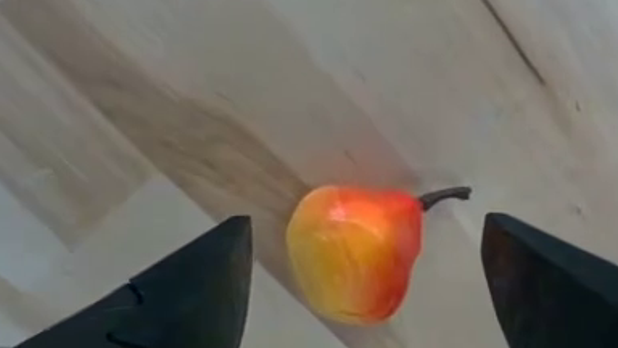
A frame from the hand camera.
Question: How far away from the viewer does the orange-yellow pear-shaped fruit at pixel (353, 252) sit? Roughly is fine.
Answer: Roughly 11 cm from the viewpoint.

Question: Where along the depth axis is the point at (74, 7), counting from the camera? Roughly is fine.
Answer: Depth: 11 cm.

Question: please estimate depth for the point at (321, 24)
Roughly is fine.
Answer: It's about 12 cm away.

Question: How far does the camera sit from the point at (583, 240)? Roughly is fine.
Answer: 14 cm.

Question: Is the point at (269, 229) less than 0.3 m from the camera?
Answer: Yes

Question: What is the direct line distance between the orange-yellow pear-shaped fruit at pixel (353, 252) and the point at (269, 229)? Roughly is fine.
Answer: Roughly 3 cm.

